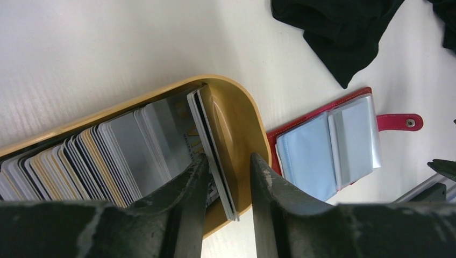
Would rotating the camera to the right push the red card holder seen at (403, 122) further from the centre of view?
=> No.
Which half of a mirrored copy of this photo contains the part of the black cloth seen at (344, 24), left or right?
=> Left.
